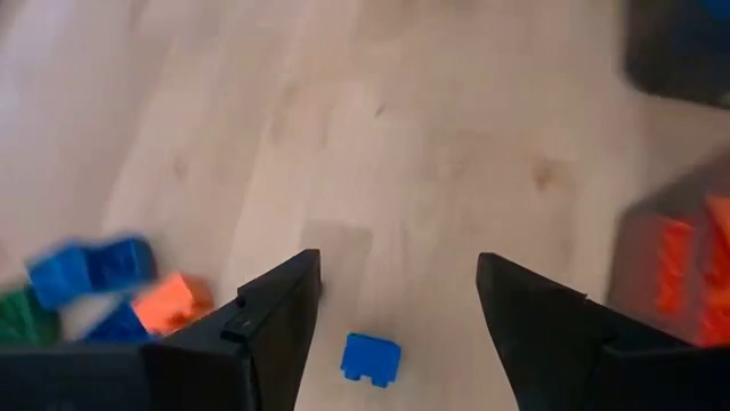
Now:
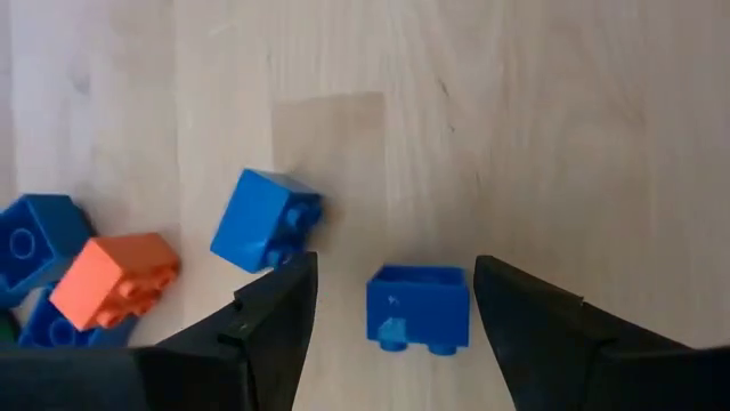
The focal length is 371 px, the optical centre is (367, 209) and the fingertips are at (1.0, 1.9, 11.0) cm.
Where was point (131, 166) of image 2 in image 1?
[197, 233]
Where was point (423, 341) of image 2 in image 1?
[370, 375]
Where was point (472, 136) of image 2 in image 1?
[416, 267]
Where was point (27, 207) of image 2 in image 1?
[130, 244]
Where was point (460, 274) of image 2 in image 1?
[395, 344]
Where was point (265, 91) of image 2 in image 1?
[303, 211]
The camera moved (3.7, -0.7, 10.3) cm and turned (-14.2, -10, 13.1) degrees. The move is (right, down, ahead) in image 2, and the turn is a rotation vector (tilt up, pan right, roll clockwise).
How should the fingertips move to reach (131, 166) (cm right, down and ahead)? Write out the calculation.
Match in image 1: (197, 233)
Lens distortion: small
Without the rotation = (197, 233) rotated by (14.2, 10, -13.1) degrees = (269, 171)
Disparity in x = 269 - 131 = 138 px
Pixels from centre = 269 - 367 = -98 px
Depth = (focal length * move right - pixels from centre * move ahead) / disparity = (371 * 3.7 - (-98) * 10.3) / 138 = (1372.7 - (-1009.4)) / 138 = 2382.1 / 138 = 17.3 cm
Right of the camera ~ -11.2 cm
Down from the camera ~ -2.0 cm
Offset = (right, down, depth) - fingertips = (-11.2, -2.0, 17.3) - (1.0, 1.9, 11.0) = (-12.2, -3.9, 6.3) cm
Would closing now pinch that exact spot? no
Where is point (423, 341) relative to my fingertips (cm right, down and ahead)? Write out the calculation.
Match in image 1: (370, 375)
Lens distortion: small
Without the rotation = (370, 375) rotated by (14.2, 10, -13.1) degrees = (458, 265)
Disparity in y = 265 - 341 = -76 px
Pixels from centre = 265 - 209 = 56 px
Depth = (focal length * move down - pixels from centre * move ahead) / disparity = (371 * (-0.7) - 56 * 10.3) / (-76) = (-259.7 - 576.8) / (-76) = -836.5 / (-76) = 11.0 cm
Right of the camera = (x - centre x) * depth / focal length = (423 - 367) * 11.0 / 371 = 1.7 cm
Down from the camera = (y - centre y) * depth / focal length = (341 - 209) * 11.0 / 371 = 3.9 cm
Offset = (right, down, depth) - fingertips = (1.7, 3.9, 11.0) - (1.0, 1.9, 11.0) = (0.7, 2.0, 0.0) cm
Would closing now pinch that exact spot? no
